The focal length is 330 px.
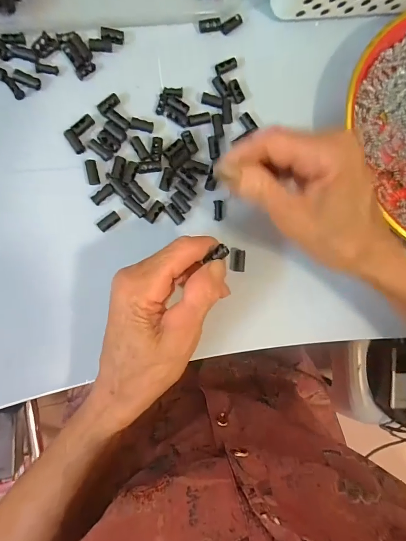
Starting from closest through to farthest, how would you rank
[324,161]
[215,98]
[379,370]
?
[324,161]
[215,98]
[379,370]

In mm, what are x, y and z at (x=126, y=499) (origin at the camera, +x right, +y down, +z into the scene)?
(-50, 149, 216)

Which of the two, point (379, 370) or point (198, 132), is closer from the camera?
point (198, 132)

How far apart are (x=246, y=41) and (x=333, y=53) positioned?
8.1 cm

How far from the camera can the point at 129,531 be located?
19.9 cm

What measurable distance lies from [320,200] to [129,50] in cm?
20.7

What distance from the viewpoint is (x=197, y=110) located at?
28.1cm

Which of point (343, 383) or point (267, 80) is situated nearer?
point (267, 80)

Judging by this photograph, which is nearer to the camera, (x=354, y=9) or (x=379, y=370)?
(x=354, y=9)

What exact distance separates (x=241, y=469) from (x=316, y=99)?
31.3 centimetres

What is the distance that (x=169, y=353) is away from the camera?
19.6 cm

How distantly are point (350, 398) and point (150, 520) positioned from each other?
662 mm

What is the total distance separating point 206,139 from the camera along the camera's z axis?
0.277m

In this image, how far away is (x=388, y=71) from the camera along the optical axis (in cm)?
29.7

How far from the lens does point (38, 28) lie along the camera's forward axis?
25.5 cm

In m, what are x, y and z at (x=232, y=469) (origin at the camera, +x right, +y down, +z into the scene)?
(0.021, 0.142, 0.238)

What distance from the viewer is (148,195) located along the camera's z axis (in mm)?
267

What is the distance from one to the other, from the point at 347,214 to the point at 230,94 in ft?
0.518

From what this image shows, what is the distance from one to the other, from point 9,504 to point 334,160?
0.325 meters

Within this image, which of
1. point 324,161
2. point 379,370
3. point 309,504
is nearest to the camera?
point 324,161

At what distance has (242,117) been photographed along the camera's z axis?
28.2cm

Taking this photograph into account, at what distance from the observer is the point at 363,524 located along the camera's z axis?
8.10 inches

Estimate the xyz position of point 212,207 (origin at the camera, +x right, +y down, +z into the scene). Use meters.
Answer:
(0.008, -0.052, 0.275)
